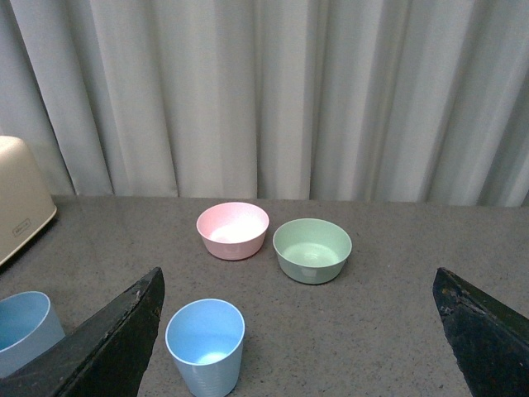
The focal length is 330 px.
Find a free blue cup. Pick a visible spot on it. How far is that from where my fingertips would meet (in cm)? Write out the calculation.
Where the fingertips would meet: at (290, 276), depth ≈ 10.0 cm
Free blue cup: at (205, 342), depth ≈ 37.6 cm
Ahead = object depth − fingertip depth = 37.6 − 10.0 = 27.6 cm
Right of the fingertips ≈ -7.6 cm
Down from the fingertips ≈ 13.9 cm
Distance = √(ahead² + right² + down²) = √(27.6² + (-7.6)² + 13.9²) = 31.8 cm
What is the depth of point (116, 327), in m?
0.073
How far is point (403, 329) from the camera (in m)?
0.416
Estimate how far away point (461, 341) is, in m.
0.086
